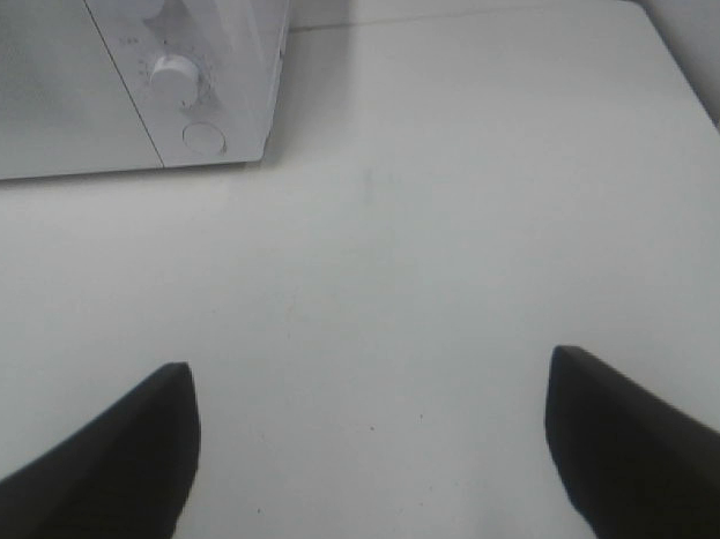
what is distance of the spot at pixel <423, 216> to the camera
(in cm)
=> Looks like 49.2 cm.
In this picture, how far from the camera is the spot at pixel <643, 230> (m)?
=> Its depth is about 0.472 m.
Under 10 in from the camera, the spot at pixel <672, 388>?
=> no
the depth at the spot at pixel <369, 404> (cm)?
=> 38.8 cm, roughly.
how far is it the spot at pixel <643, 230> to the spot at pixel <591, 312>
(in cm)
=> They're about 9.9 cm apart.
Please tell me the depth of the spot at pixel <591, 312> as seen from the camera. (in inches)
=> 16.7 in from the camera.
